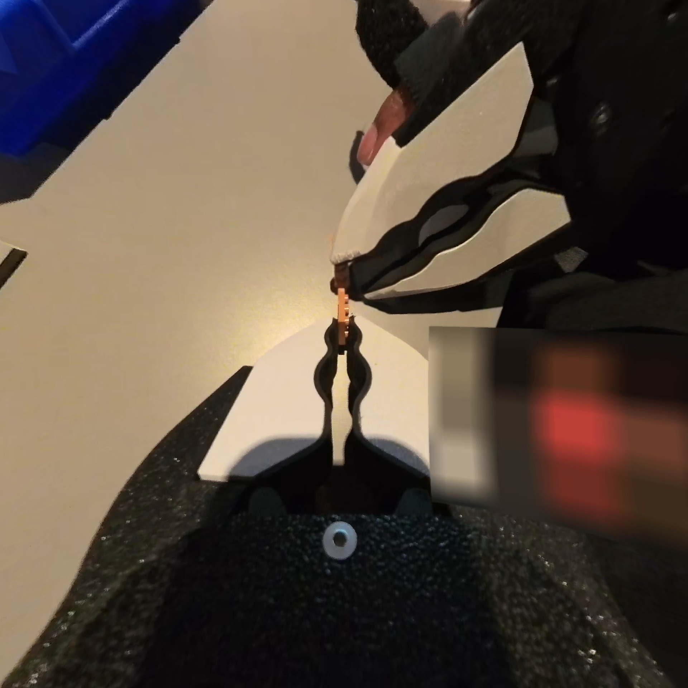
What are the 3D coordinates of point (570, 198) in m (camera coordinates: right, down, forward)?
(0.089, -0.057, 0.113)

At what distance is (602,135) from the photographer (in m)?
0.096

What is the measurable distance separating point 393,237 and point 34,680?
0.182 m

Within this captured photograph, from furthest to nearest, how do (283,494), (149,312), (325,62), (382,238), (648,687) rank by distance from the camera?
1. (325,62)
2. (149,312)
3. (382,238)
4. (283,494)
5. (648,687)

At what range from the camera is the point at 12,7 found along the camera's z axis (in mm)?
125

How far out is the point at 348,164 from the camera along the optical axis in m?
0.184

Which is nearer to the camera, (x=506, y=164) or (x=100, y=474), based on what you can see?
(x=506, y=164)

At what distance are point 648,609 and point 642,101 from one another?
202mm

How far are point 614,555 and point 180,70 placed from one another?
0.371m

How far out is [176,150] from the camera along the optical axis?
174mm

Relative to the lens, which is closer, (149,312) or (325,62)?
(149,312)

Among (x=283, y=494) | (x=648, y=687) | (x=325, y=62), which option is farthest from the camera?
(x=325, y=62)

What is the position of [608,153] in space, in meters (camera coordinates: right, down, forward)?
(0.091, -0.065, 0.099)

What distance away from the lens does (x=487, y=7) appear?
7.8 centimetres

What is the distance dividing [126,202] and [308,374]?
0.521 ft

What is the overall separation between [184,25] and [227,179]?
131 millimetres

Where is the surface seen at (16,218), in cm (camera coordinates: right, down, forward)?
(-17.4, -6.7, 15.3)

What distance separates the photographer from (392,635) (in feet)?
0.130

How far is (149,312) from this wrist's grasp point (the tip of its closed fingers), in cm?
9.9

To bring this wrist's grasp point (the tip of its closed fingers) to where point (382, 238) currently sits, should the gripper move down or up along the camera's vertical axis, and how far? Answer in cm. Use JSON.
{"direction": "up", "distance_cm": 3.4}

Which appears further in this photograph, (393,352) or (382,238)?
(382,238)

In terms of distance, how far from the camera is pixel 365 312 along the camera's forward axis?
0.160 m

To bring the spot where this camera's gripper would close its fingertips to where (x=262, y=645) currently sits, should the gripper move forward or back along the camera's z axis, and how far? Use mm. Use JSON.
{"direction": "back", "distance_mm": 104}

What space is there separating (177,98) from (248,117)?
0.046 metres

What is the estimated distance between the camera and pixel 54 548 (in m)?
0.119

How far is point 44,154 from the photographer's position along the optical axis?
16.4 centimetres

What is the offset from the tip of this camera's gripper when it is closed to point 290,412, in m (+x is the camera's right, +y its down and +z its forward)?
(-0.014, 0.029, -0.065)
